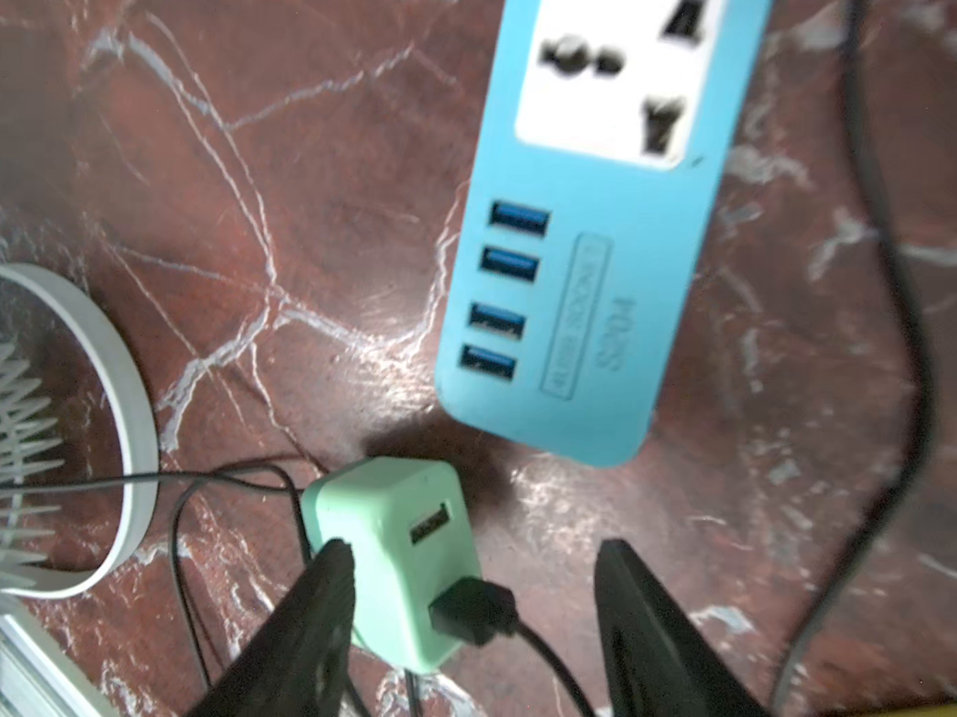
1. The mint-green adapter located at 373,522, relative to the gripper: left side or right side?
Confirmed: left.
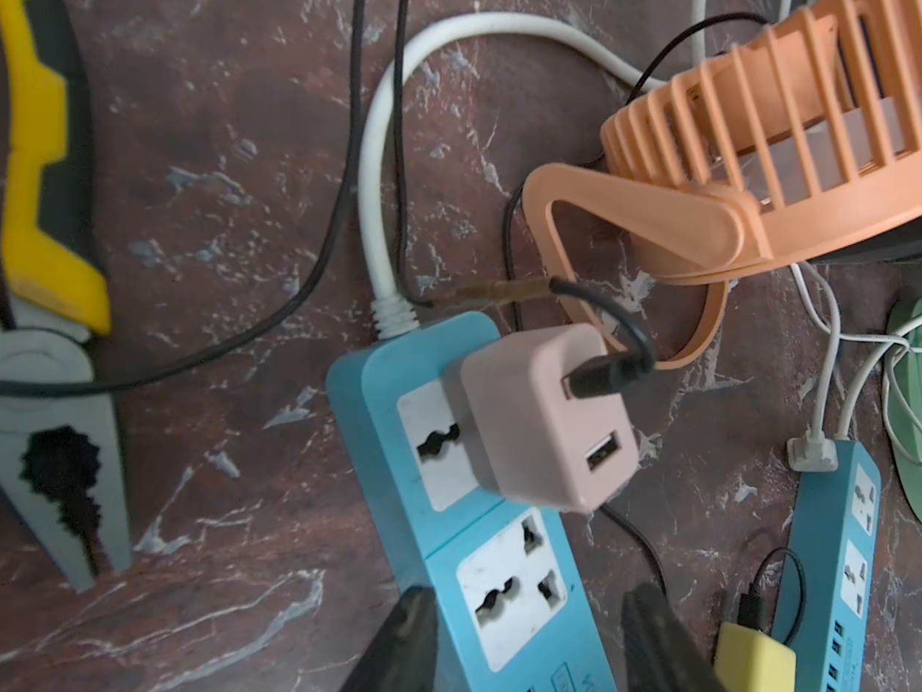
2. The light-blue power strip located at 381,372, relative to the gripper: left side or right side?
Confirmed: left.
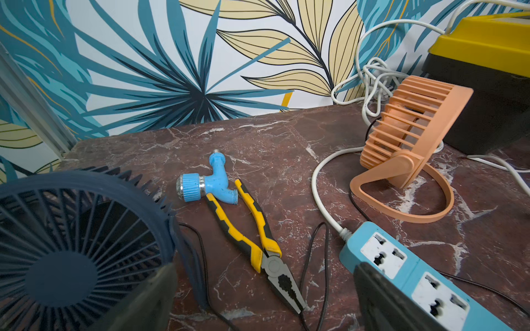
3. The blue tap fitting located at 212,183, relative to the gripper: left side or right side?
Confirmed: left.
